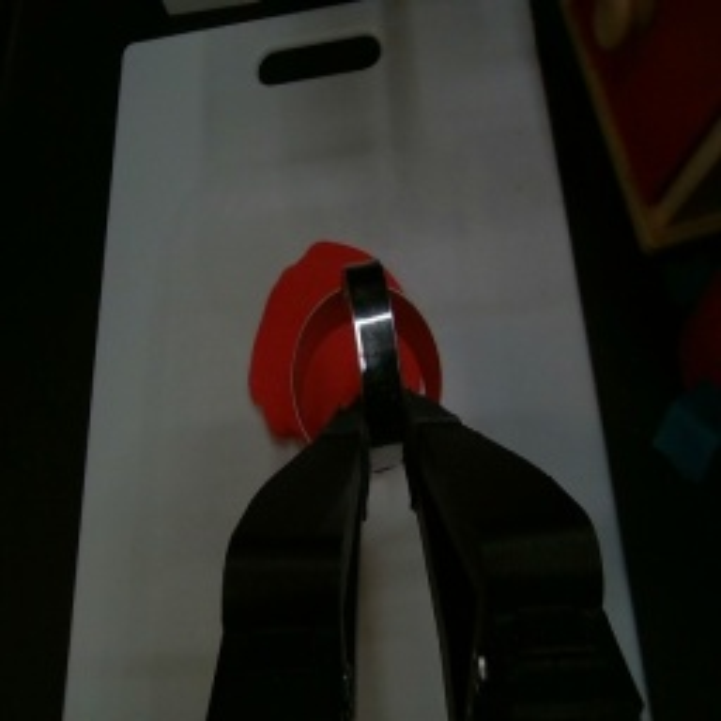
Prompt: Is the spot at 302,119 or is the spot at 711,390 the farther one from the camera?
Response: spot at 302,119

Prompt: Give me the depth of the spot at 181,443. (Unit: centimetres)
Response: 23.2

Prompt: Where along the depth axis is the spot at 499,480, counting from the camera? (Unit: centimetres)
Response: 8.6

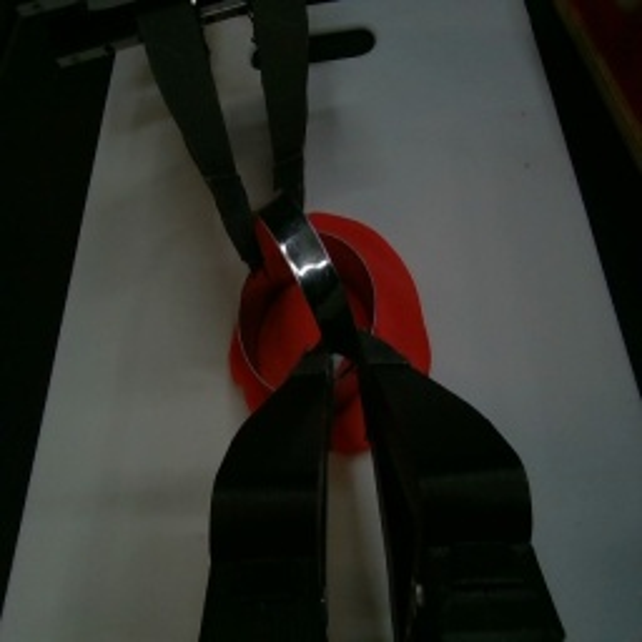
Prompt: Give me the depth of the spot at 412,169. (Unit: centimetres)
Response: 20.9

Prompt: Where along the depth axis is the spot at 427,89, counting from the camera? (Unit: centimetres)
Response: 22.5

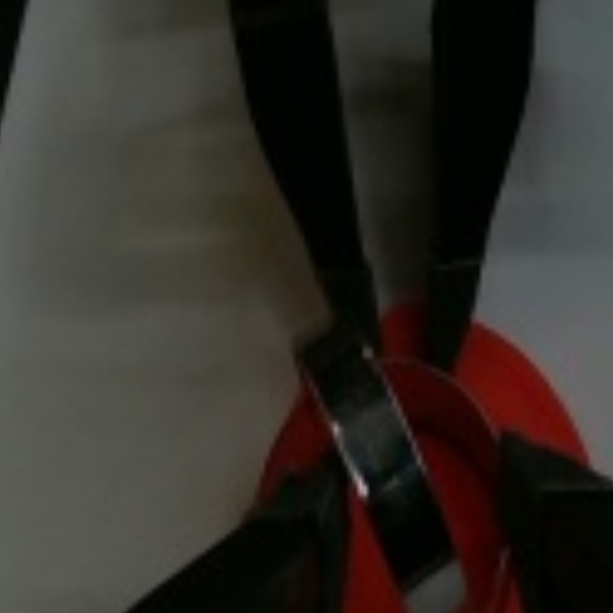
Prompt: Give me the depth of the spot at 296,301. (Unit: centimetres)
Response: 22.6

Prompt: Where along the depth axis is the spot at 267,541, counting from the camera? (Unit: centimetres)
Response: 10.4

